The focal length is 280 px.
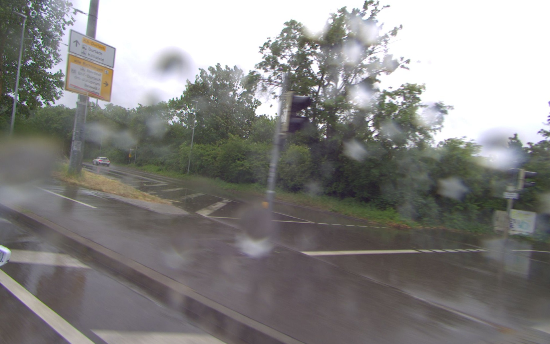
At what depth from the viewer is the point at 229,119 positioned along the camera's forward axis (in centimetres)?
3771

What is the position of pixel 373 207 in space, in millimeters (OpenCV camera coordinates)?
(5665, 1583, 16428)

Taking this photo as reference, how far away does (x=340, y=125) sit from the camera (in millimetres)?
16372

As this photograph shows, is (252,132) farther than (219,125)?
Yes

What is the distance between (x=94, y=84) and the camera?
13555 mm

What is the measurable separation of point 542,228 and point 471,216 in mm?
3409

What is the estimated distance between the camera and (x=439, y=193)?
57.5 ft

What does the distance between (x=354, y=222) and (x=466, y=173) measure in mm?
6331

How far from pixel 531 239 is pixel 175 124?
48.3m

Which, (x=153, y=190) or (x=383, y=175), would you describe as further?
(x=383, y=175)

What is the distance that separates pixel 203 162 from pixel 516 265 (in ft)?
82.8

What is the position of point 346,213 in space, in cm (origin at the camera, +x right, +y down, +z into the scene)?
(383, 179, 1540)

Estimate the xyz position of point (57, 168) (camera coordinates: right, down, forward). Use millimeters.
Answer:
(-12552, -619, 16218)

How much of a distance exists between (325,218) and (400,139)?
5.82 meters

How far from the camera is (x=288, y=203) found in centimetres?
1850

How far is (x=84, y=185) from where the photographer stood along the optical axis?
11942 millimetres

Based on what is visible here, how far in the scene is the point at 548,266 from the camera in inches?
568

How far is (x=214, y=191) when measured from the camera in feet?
84.9

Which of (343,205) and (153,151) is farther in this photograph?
(153,151)

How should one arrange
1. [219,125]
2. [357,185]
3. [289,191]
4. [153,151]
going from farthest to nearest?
[153,151] > [219,125] > [289,191] > [357,185]

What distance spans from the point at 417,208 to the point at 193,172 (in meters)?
24.6

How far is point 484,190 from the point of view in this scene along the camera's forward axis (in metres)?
16.7

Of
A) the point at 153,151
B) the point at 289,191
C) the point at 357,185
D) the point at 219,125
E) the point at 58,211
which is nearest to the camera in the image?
the point at 58,211
